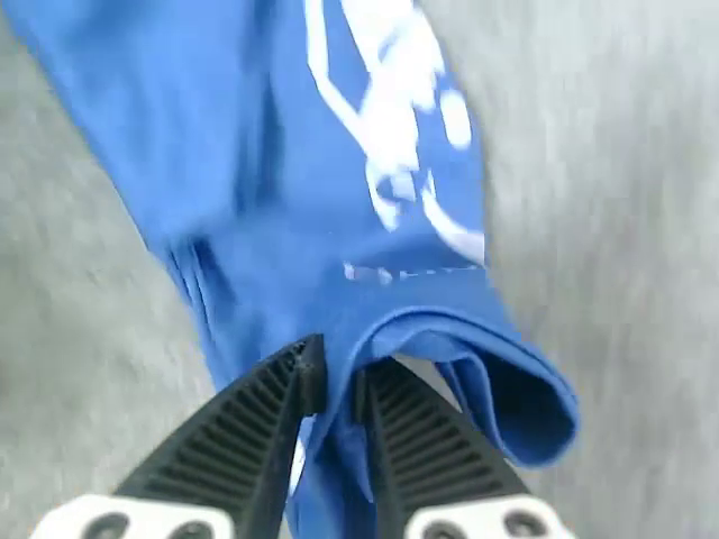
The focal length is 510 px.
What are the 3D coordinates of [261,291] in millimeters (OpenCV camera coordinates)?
(-44, 9, 203)

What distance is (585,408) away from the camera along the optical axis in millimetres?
247

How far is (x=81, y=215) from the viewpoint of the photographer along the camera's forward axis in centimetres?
20.4

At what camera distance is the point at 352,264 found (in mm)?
204

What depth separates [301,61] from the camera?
0.199 metres

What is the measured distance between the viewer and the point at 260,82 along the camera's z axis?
19.5cm

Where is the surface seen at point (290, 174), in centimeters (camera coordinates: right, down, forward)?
(-3.1, -3.7, 19.7)

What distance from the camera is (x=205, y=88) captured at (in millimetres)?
193

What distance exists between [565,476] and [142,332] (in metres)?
0.211

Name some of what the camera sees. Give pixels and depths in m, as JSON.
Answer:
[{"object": "blue shirt", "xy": [258, 168], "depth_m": 0.196}]

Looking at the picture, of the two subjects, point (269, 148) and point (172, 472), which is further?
point (269, 148)

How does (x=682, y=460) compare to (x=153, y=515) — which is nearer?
(x=153, y=515)

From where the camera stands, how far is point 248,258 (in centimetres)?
20.1

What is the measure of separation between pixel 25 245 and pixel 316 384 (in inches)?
6.17

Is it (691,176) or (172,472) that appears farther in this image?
(691,176)

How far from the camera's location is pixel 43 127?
0.642 ft

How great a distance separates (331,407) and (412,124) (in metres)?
0.129

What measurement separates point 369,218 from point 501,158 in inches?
2.57
